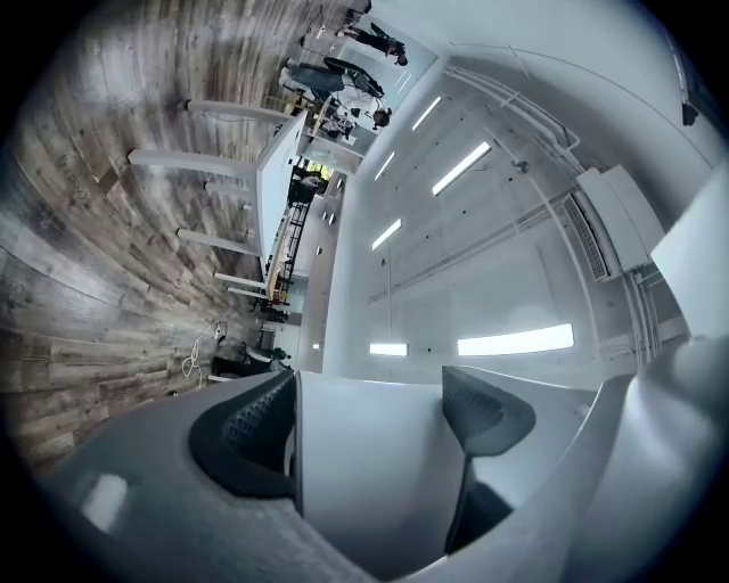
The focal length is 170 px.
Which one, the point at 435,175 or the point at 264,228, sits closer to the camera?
the point at 264,228

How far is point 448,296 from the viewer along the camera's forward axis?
2.622 meters

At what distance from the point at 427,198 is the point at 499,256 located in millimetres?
2555

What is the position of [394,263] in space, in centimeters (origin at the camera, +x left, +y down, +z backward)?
(-76.4, -63.2, -446.4)

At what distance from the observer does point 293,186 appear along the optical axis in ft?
8.751

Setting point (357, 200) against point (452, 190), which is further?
point (357, 200)

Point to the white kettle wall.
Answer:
(366, 456)

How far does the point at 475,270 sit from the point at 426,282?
977mm

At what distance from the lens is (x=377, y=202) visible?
614.7cm

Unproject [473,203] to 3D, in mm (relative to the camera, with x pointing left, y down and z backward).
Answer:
(-1892, -1487, -2568)

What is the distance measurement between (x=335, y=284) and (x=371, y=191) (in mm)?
4108

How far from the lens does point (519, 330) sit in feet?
5.026

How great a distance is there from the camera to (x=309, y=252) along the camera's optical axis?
615.4cm

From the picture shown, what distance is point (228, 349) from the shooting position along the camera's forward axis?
2.474m

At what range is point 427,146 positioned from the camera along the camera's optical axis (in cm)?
414.9

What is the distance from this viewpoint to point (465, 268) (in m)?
2.434

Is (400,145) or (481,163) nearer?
(481,163)

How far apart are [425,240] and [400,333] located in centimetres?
205.3
